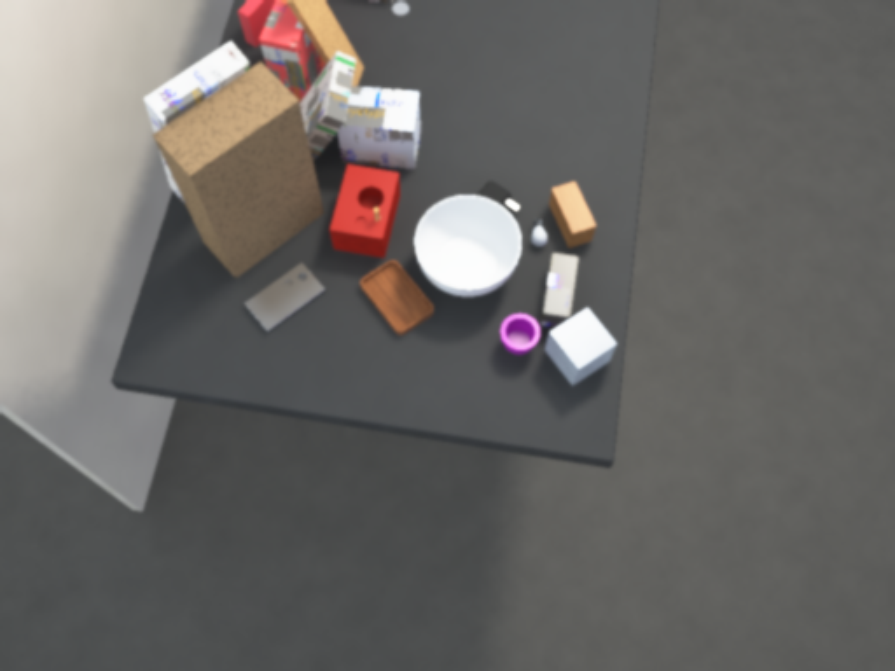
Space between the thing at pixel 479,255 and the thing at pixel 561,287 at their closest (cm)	4.0 cm
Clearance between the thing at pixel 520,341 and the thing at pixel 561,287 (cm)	1.3 cm
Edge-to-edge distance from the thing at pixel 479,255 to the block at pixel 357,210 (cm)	4.0 cm
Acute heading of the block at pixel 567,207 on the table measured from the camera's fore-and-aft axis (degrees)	20°
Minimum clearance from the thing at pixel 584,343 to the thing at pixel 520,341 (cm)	1.0 cm
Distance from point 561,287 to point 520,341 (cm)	8.2 cm
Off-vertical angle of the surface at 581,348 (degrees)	90°
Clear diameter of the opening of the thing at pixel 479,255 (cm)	12.2 cm
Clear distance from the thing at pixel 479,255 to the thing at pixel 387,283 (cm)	2.1 cm
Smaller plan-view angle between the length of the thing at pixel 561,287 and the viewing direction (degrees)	9°
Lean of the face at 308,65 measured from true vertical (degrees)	1°
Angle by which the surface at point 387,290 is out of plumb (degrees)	90°
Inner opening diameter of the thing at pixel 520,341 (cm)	3.6 cm
